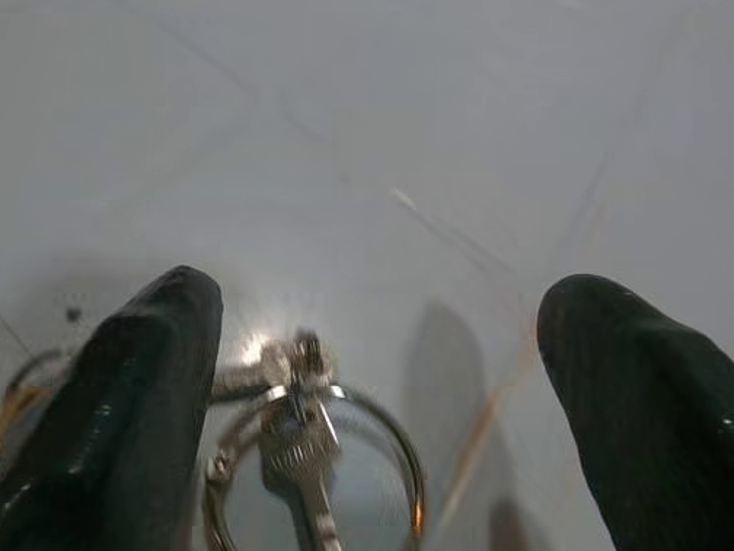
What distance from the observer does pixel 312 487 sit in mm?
111

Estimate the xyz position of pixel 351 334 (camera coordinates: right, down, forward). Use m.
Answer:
(-0.004, 0.013, 0.137)

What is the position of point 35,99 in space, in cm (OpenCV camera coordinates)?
(-10.2, -5.4, 17.6)

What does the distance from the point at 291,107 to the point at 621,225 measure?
0.11 m

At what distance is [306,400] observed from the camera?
0.403 feet

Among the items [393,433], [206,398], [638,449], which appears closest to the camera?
[638,449]

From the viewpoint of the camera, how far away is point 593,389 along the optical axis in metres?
0.09

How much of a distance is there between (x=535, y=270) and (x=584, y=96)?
11.3 centimetres

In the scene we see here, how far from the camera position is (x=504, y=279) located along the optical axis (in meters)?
0.16

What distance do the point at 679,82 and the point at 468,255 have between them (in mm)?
174

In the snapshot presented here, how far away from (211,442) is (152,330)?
0.155 feet

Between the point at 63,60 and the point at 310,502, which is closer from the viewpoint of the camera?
the point at 310,502

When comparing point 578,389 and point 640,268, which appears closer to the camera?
point 578,389

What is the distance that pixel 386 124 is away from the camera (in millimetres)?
203

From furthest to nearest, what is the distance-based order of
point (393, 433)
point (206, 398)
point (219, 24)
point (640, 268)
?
point (219, 24)
point (640, 268)
point (393, 433)
point (206, 398)

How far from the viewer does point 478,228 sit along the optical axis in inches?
6.86

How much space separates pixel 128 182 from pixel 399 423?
0.318 ft

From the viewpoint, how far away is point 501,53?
0.851 feet

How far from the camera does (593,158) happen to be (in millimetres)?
213

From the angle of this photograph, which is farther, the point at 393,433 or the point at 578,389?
the point at 393,433

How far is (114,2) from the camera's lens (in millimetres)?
228

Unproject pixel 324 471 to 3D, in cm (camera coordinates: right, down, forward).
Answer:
(-0.8, 3.7, 11.4)

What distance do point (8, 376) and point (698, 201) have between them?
20.9 cm
